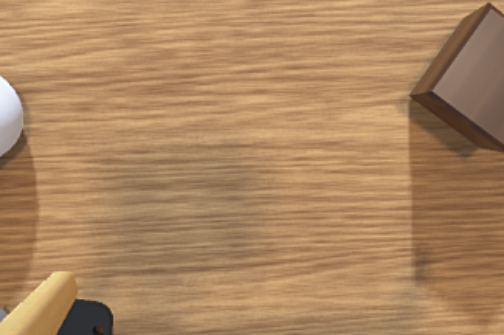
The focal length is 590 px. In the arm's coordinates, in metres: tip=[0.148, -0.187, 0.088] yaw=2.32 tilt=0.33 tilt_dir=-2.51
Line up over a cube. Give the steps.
Cube: at (489, 79)
Spot straight below the gripper: (321, 208)
Gap right in the picture: about 0.047 m
Gap up in the picture: about 0.042 m
Picture right, in the arm's axes = (cos(yaw), sin(yaw)) = (cos(2.32), sin(2.32)) = (-0.681, 0.732)
Picture up, in the arm's axes = (-sin(yaw), cos(yaw)) = (-0.732, -0.681)
Move = gap right * picture right + gap up * picture up = 0.047 * (-0.681, 0.732) + 0.042 * (-0.732, -0.681) = (-0.063, 0.006) m
New position = tip + move = (0.148, -0.187) + (-0.063, 0.006) = (0.085, -0.181) m
Distance to move = sqrt((-0.063)^2 + 0.006^2) = 0.063 m
Already lined up (within 0.02 m)? 0.063 >= 0.02, so no
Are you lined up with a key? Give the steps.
Key: at (76, 328)
Spot straight below the gripper: (321, 208)
Gap right in the picture: about -0.084 m
Gap up in the picture: about -0.042 m
Picture right, in the arm's axes = (cos(yaw), sin(yaw)) = (cos(2.32), sin(2.32)) = (-0.681, 0.732)
Picture up, in the arm's axes = (-sin(yaw), cos(yaw)) = (-0.732, -0.681)
Move = gap right * picture right + gap up * picture up = -0.084 * (-0.681, 0.732) + (-0.042) * (-0.732, -0.681) = (0.088, -0.033) m
New position = tip + move = (0.148, -0.187) + (0.088, -0.033) = (0.236, -0.220) m
Distance to move = sqrt(0.088^2 + (-0.033)^2) = 0.094 m
Lined up (within 0.02 m)? 0.094 >= 0.02, so no
